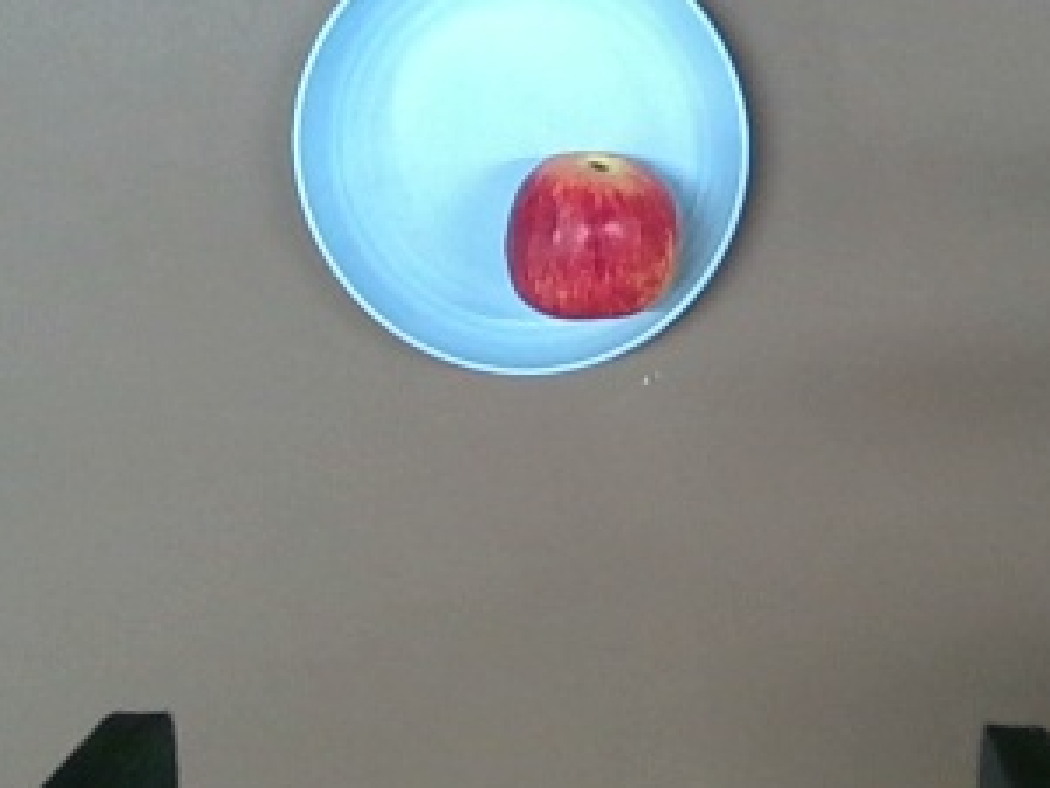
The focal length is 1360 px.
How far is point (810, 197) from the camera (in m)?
0.609
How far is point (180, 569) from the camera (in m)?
0.661
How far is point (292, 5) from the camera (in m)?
0.605
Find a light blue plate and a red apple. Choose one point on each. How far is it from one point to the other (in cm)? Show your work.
Light blue plate: pixel (428, 99), depth ≈ 60.5 cm
Red apple: pixel (593, 236), depth ≈ 55.2 cm
Offset across the image ≈ 9.9 cm
Depth offset = 60.5 − 55.2 = 5.3 cm
Straight-line distance = √(offset across the image² + depth offset²) = √(9.9² + 5.3²) = 11.2 cm
